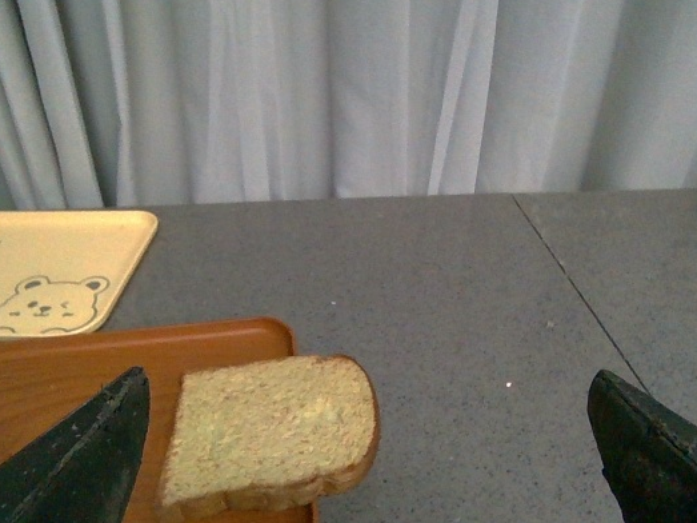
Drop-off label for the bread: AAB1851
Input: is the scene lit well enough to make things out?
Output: Yes, soft even light
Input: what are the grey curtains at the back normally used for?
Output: They're normally used to cover a window or screen off an area.
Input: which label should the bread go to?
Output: The bread should go to label AAB1851.
Input: The tabletop at 572,284 to pixel 501,488, how far, in centimeters?
Output: 26.8
Input: Checking: how far is pixel 501,488 from my camera right now, in centimeters?
Output: 35.2
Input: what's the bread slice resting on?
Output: It's resting on the orange-brown tray, partly over its edge.
